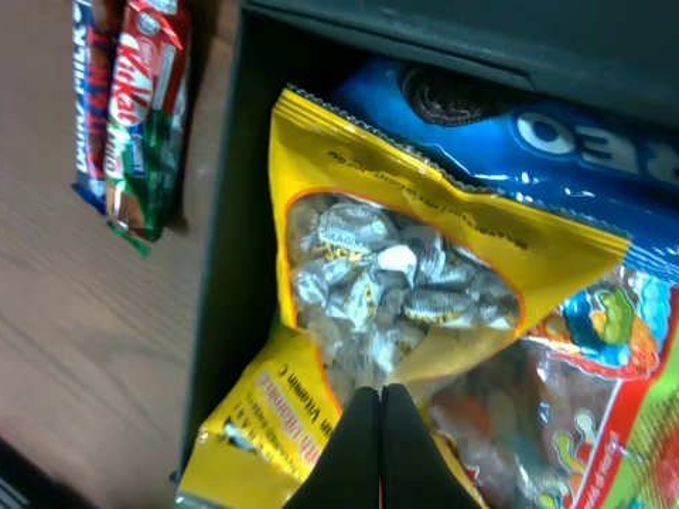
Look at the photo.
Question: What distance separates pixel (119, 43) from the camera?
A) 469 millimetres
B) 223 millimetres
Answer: B

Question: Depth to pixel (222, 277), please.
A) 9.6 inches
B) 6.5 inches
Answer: B

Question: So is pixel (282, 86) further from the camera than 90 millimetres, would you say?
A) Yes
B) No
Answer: A

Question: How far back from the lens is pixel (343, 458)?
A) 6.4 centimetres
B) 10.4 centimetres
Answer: A

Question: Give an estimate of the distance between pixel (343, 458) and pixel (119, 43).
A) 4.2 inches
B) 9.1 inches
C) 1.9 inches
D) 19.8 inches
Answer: B

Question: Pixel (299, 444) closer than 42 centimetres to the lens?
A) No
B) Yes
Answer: B

